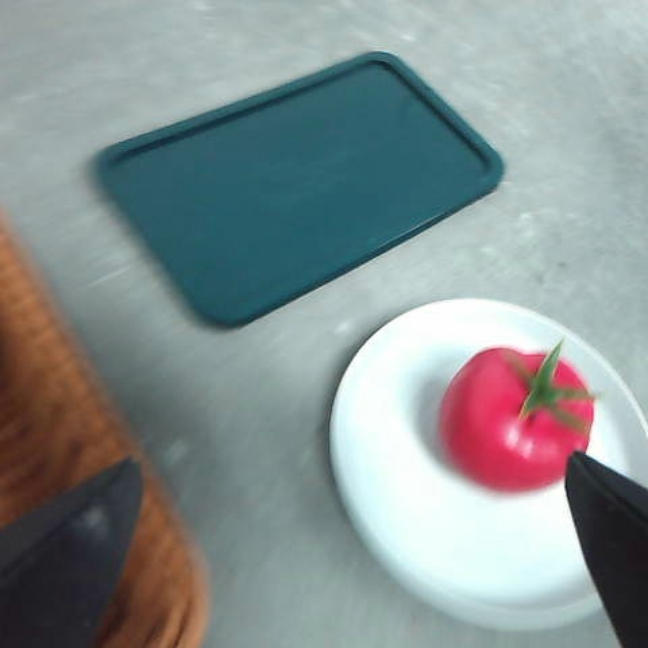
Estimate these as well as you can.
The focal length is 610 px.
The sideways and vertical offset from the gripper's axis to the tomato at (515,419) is 8 cm to the right and 8 cm down.
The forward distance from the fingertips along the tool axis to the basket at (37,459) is 16 cm.
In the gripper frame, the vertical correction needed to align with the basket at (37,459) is 10 cm down.
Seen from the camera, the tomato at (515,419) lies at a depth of 30 cm.
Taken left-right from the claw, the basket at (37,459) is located 16 cm to the left.
